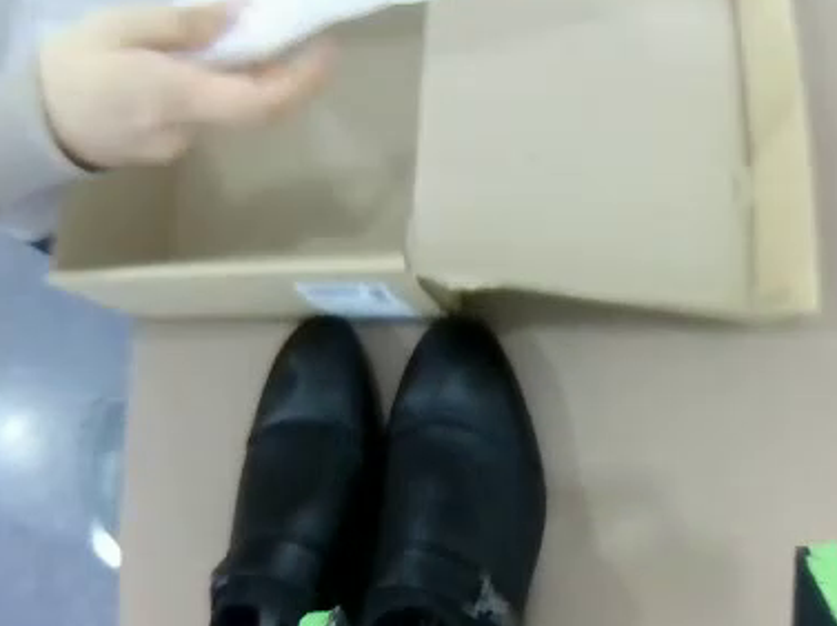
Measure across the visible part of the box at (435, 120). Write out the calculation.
Actual size: about 16.4 cm
Edge pixels: (435, 3), (435, 311)
Apparent size = 311 - 3 = 308 px
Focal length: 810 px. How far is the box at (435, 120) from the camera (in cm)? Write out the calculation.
Distance from the camera = focal length * actual size / apparent size = 810 * 16.4 / 308 = 43.1 cm
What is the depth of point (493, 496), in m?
0.42
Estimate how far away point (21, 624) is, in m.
1.58
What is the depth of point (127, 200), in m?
0.48
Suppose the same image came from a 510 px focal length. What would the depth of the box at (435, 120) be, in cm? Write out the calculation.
Distance from the camera = focal length * actual size / apparent size = 510 * 16.4 / 308 = 27.2 cm
